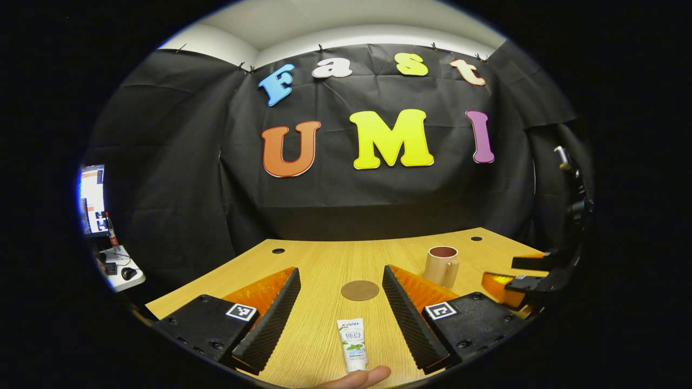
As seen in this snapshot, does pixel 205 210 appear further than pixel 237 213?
No

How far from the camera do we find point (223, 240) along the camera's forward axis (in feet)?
2.021

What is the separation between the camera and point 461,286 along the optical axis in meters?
0.278

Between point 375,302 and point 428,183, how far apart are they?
54.8 cm

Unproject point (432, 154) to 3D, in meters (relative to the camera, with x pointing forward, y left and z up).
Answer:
(0.635, -0.372, 0.203)

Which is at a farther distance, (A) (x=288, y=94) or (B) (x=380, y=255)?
(A) (x=288, y=94)

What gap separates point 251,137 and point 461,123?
97.9 centimetres

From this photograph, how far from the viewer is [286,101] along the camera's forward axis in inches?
27.71

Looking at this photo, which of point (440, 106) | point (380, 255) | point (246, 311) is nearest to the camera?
point (246, 311)

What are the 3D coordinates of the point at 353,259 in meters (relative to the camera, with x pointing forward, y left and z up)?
(0.520, -0.034, -0.225)

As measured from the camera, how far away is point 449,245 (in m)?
0.525

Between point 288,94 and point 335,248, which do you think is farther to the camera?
point 288,94

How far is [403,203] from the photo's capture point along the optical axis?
0.666 metres

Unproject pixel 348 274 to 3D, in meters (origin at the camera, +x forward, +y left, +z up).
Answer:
(0.425, -0.014, -0.236)

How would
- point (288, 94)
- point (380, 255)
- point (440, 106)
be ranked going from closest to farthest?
point (380, 255), point (440, 106), point (288, 94)

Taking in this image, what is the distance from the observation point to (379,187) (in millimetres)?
671

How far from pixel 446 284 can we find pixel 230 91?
4.203 feet

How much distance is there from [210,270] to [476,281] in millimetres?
956

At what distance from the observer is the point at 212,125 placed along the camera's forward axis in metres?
0.576

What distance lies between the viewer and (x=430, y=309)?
0.065m

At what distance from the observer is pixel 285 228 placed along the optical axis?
2.361ft

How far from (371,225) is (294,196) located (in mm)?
342

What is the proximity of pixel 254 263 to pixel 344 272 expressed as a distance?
29.0 cm
